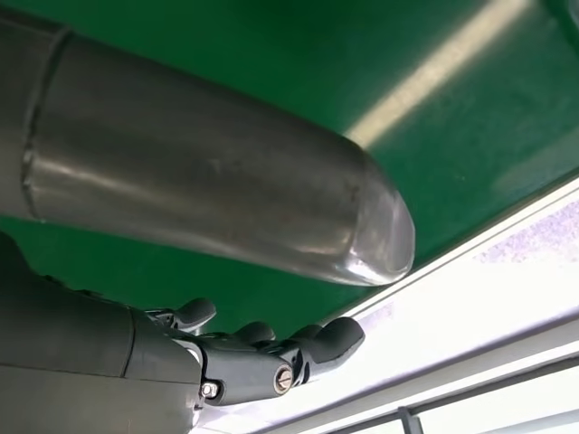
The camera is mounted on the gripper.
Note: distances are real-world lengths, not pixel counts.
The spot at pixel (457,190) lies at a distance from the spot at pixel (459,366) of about 2.24 metres.
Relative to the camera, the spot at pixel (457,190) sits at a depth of 0.56 metres.
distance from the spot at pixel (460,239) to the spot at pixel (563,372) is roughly 2.14 metres
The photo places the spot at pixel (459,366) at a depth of 2.43 metres.
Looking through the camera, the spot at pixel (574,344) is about 2.13 metres away.
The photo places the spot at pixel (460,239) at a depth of 0.64 metres.
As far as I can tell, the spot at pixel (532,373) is 2.30 metres from the camera.
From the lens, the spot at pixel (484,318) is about 2.12 metres away.
